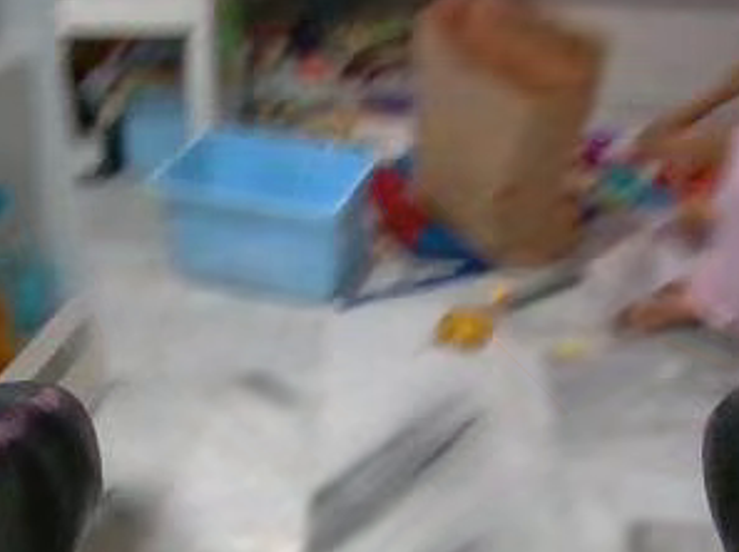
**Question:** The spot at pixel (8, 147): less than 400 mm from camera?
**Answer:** nope

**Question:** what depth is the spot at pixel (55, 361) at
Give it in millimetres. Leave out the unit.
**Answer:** 840

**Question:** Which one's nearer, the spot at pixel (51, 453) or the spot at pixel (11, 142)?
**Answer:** spot at pixel (51, 453)

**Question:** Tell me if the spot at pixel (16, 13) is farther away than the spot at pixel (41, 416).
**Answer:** yep

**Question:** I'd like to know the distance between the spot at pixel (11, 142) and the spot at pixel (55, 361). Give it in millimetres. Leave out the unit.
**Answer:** 182

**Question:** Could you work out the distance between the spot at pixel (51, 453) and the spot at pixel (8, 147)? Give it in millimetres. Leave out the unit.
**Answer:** 771

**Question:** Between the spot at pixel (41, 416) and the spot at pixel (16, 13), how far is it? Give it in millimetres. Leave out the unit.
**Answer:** 732

